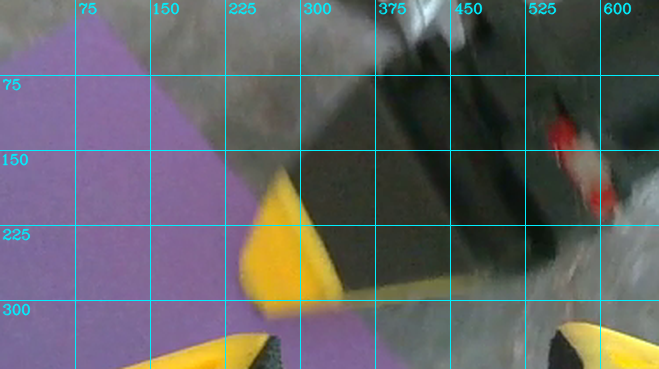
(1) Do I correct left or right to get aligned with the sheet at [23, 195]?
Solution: left
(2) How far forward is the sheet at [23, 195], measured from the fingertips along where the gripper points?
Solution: 104 millimetres
